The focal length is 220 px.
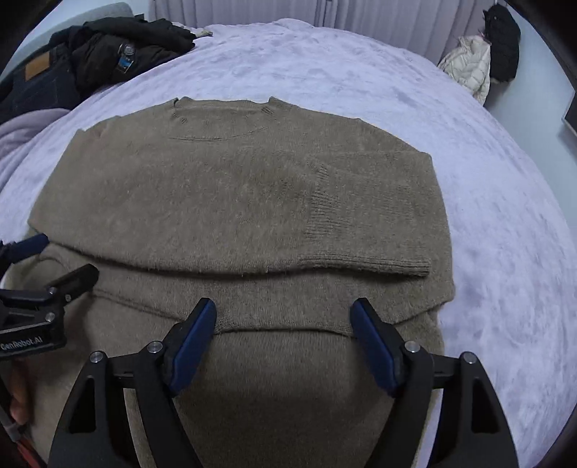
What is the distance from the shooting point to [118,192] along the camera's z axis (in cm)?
14.0

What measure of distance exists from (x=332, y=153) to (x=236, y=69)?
29.0 cm

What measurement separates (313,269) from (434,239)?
92 mm

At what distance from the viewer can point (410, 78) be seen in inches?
14.41

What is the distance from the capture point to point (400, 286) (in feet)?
0.370

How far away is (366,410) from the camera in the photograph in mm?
84

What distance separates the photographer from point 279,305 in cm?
10.9

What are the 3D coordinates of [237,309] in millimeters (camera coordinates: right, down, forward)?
(-23, 33, 109)

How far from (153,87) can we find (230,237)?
0.387 meters

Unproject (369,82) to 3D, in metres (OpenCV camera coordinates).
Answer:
(0.153, -0.288, 0.288)

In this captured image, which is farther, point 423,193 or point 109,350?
point 423,193

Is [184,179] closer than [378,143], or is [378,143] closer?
[184,179]

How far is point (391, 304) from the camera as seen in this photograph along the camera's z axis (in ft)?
0.357

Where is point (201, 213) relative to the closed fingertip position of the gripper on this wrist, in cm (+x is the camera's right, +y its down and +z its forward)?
(-5.2, -5.7, 0.2)

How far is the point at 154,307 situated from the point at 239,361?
0.057 metres

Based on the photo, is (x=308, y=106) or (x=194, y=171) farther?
(x=308, y=106)

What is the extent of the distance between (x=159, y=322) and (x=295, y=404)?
0.084 meters

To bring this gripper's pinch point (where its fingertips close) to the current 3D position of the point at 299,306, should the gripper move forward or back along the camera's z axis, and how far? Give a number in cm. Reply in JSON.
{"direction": "back", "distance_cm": 2.0}

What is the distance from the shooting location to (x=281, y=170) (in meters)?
0.153

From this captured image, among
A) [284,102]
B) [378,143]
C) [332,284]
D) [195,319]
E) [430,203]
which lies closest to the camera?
[195,319]

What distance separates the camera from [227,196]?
0.140 meters

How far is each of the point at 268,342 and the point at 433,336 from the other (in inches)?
3.75

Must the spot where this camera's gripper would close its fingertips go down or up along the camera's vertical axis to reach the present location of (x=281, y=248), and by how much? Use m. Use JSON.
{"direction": "up", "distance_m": 0.035}

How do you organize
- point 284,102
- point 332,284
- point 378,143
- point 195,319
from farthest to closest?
point 284,102
point 378,143
point 332,284
point 195,319

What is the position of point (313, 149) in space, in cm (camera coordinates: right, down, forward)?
(2.6, -8.2, 17.5)

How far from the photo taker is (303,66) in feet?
1.047

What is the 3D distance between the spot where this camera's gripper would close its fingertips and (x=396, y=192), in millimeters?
115
